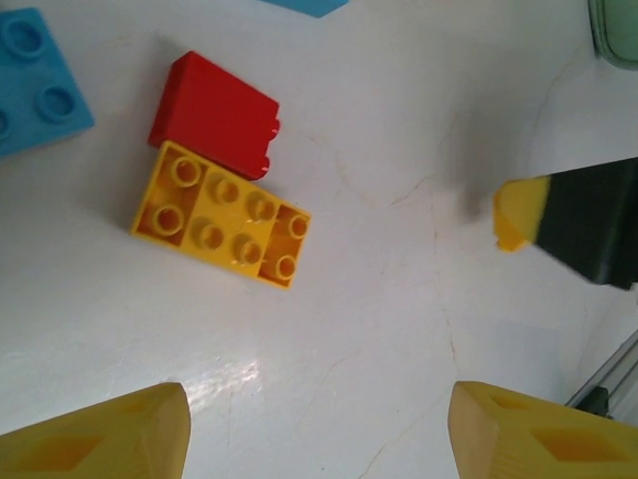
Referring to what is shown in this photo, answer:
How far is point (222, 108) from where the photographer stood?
0.489 ft

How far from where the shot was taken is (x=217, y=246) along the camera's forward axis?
14.3 cm

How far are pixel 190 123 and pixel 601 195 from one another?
0.180 metres

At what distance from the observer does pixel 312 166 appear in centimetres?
19.6

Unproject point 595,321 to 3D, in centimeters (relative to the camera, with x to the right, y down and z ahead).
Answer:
(29.2, 8.7, 45.8)

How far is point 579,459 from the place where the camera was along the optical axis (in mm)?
71

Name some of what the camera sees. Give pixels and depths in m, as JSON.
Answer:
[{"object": "yellow lego", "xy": [223, 214], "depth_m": 0.147}, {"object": "red brick", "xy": [214, 114], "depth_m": 0.147}]

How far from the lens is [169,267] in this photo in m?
0.155

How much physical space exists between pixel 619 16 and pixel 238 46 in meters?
0.397

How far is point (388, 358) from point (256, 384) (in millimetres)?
85

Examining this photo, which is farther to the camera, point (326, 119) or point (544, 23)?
point (544, 23)

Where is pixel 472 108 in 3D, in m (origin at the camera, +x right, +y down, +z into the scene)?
(0.099, -0.085, 0.282)

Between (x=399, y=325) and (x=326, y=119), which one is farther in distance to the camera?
(x=399, y=325)

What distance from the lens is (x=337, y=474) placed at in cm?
21.5

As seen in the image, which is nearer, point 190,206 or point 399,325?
point 190,206

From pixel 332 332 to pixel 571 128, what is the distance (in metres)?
0.323

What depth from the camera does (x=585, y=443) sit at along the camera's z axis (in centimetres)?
7.0

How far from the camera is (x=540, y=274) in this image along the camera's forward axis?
1.187 feet
